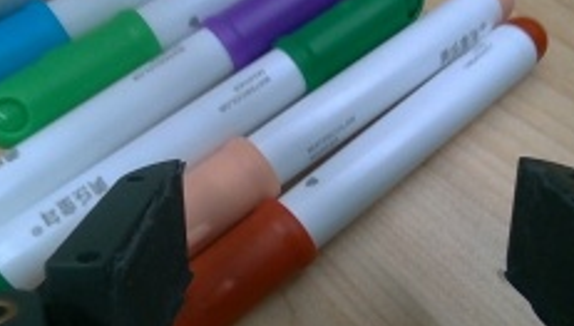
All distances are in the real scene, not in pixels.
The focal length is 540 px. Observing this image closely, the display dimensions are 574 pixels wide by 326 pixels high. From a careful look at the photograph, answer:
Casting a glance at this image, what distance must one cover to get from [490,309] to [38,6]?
5.29 inches

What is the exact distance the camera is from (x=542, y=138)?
145 millimetres

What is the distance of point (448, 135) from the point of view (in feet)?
0.436

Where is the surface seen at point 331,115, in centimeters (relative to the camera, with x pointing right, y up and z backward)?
(1.1, 1.1, -13.0)

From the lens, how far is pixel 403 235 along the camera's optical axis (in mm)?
132

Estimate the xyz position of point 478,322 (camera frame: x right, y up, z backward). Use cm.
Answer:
(4.4, -3.7, -12.4)

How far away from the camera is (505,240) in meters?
0.132

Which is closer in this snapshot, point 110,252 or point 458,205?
point 110,252

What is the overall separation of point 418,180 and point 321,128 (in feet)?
0.099

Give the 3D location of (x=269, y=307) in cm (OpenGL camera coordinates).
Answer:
(-0.4, -3.3, -12.4)

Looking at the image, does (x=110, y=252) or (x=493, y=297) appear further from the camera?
(x=493, y=297)

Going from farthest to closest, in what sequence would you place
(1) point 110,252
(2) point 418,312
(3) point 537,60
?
(3) point 537,60, (2) point 418,312, (1) point 110,252

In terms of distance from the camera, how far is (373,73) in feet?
0.441

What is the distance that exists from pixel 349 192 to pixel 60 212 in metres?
0.063

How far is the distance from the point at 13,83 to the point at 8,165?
0.81 inches

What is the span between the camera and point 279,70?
134 millimetres

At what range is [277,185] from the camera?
0.124m

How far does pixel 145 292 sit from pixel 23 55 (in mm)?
90

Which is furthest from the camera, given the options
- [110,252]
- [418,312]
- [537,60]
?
[537,60]

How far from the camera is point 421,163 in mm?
132

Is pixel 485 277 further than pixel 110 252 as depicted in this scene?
Yes

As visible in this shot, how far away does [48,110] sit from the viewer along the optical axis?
12.9 centimetres
